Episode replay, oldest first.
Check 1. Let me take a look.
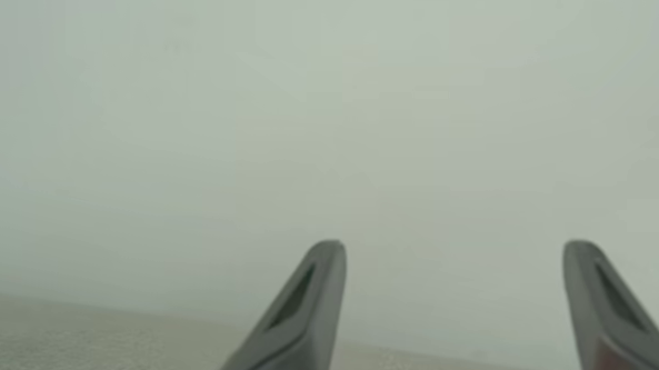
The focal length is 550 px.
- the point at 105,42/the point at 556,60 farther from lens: The point at 105,42
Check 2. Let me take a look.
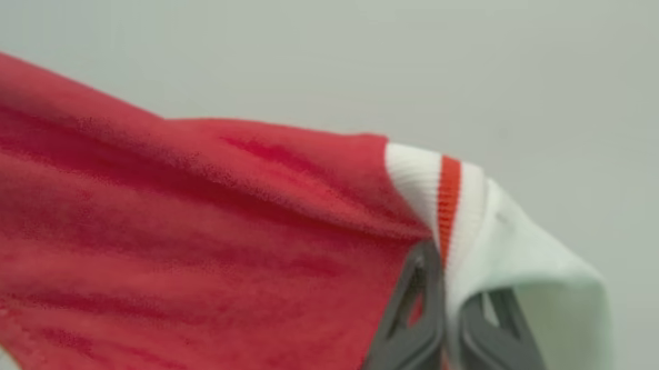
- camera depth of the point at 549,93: 431 mm
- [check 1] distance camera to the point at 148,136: 724 mm
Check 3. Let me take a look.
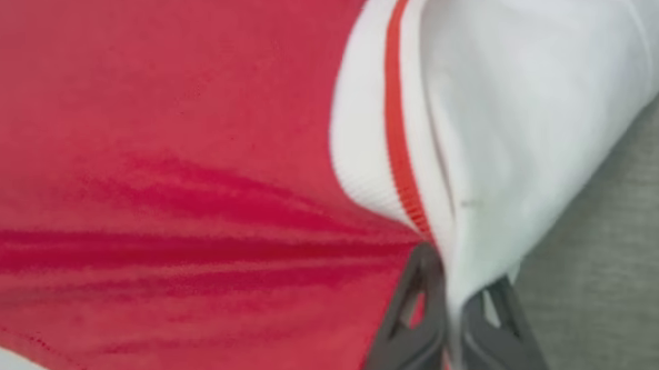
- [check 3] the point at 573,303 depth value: 130 mm
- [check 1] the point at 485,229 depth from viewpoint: 623 mm
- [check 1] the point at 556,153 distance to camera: 584 mm
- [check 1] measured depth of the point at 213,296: 743 mm
